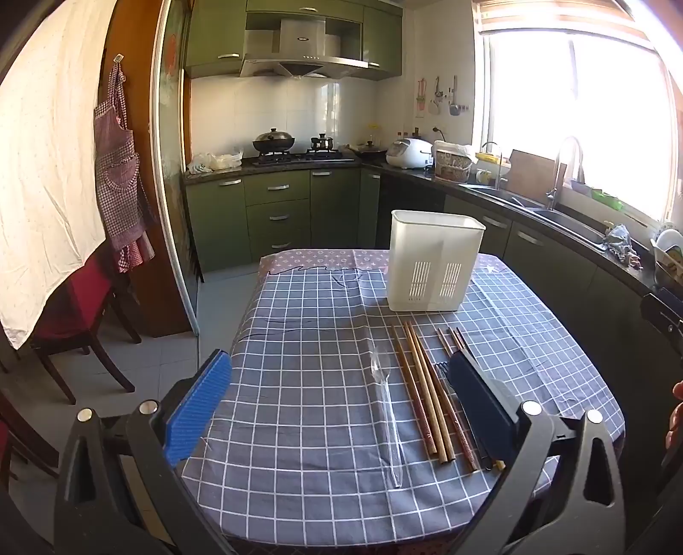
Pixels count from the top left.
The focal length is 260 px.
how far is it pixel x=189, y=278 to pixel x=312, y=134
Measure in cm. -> 161 centimeters
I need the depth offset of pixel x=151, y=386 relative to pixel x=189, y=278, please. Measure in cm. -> -42 centimeters
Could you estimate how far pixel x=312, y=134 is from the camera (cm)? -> 210 centimeters
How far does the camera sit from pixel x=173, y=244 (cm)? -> 107 centimeters
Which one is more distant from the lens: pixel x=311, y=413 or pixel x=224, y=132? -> pixel x=224, y=132
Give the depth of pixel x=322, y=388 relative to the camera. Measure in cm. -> 30 centimeters
